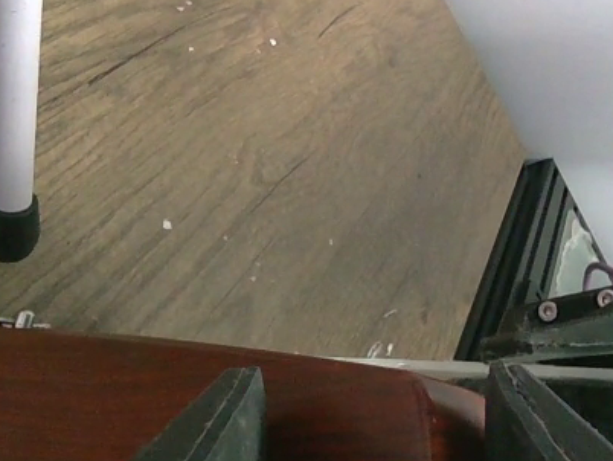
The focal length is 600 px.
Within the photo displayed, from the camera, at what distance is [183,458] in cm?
6.7

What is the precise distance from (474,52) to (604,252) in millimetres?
320

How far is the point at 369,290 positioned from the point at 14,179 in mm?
242

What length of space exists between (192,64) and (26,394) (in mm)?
240

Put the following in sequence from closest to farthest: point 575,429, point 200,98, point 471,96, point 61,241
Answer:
point 575,429 < point 61,241 < point 200,98 < point 471,96

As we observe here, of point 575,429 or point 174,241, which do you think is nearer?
point 575,429

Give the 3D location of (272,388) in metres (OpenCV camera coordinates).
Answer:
(-0.006, 0.027, 0.105)

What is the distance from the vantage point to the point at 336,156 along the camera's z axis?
41.0 centimetres

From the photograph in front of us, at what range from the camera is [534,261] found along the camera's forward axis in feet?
1.95

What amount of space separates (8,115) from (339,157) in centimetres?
24.5

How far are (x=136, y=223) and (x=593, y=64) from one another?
54.5 cm

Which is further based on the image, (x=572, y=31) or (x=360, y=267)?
(x=572, y=31)

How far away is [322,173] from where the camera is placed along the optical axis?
396 millimetres

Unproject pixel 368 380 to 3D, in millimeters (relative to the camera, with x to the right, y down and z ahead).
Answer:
(10, 24, 98)

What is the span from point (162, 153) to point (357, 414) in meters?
0.24

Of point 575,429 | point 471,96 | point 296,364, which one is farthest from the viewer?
point 471,96

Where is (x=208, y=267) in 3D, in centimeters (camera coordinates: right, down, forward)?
(-4.9, 1.8, 31.4)

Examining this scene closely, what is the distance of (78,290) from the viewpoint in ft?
0.87

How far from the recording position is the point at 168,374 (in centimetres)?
12.0

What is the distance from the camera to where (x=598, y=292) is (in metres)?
0.18

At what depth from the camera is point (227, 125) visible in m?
0.35

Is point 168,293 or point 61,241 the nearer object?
point 61,241

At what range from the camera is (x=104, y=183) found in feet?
0.93
